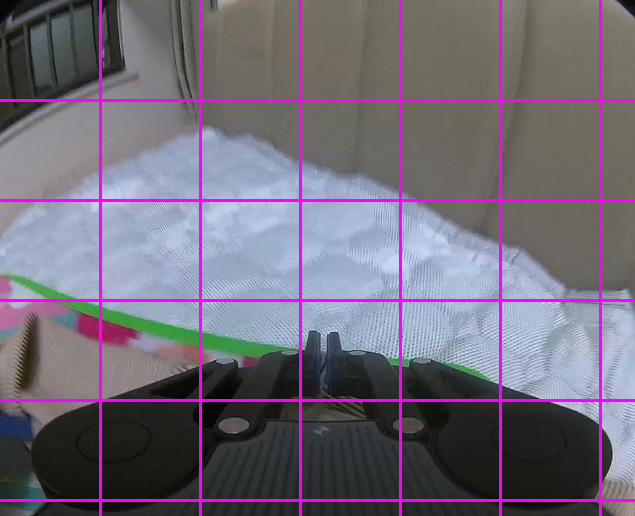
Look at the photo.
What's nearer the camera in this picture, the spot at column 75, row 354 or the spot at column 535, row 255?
the spot at column 75, row 354
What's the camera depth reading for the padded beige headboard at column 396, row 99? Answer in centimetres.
approximately 28.3 cm
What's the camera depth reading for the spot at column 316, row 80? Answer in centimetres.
approximately 34.9 cm
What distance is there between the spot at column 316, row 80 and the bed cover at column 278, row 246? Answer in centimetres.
approximately 24.9 cm
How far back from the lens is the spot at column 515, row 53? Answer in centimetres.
approximately 16.5 cm
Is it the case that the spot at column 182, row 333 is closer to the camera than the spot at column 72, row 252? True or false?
true
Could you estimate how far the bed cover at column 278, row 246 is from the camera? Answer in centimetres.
approximately 28.7 cm
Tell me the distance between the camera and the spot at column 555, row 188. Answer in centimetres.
approximately 19.7 cm
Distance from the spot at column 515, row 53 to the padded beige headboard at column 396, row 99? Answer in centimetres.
approximately 14.6 cm
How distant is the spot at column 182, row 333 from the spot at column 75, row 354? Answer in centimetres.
approximately 11.5 cm
